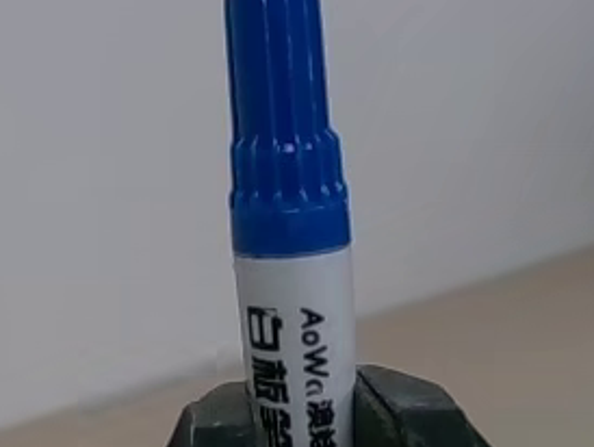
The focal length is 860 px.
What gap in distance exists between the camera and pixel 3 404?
21.08 inches

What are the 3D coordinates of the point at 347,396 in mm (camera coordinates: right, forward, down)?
(5, 93, 19)

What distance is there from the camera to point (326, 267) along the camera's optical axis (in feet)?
0.300

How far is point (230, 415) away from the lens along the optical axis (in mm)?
86

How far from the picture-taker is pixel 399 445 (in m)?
0.080

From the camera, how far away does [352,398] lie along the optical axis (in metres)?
0.094

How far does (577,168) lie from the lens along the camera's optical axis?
0.816 meters

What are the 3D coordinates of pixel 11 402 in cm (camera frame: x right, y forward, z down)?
(-18.7, 53.9, 11.7)

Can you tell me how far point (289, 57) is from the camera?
90 millimetres

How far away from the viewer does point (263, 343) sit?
0.092 meters

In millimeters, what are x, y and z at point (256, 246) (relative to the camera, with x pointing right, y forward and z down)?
(-4, 90, 3)

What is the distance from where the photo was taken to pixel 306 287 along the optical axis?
9.1 cm
